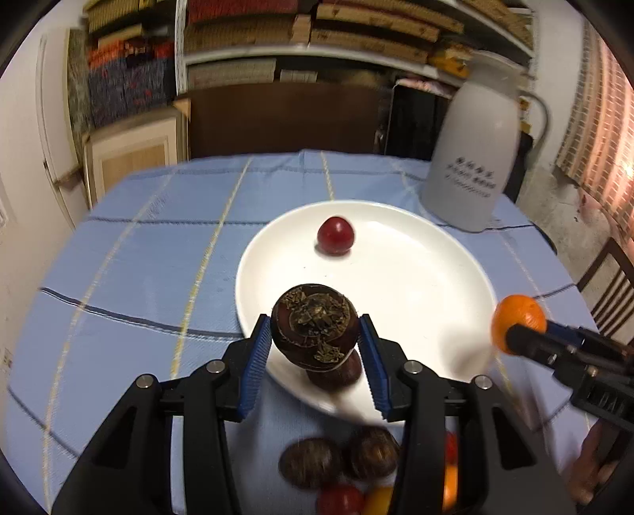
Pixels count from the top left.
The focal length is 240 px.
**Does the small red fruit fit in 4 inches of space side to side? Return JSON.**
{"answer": true}

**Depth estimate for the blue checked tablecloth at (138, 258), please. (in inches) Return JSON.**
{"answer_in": 10.0}

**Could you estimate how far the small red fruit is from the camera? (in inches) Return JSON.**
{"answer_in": 9.9}

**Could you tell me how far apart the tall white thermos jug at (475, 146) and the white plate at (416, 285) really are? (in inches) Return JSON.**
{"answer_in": 8.9}

